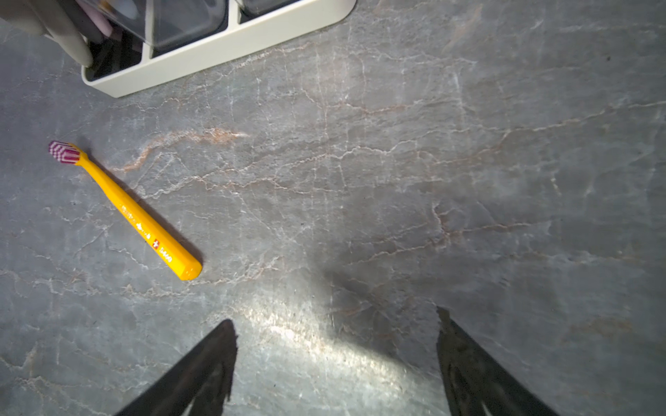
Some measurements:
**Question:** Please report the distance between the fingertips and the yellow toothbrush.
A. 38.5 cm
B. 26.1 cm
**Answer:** B

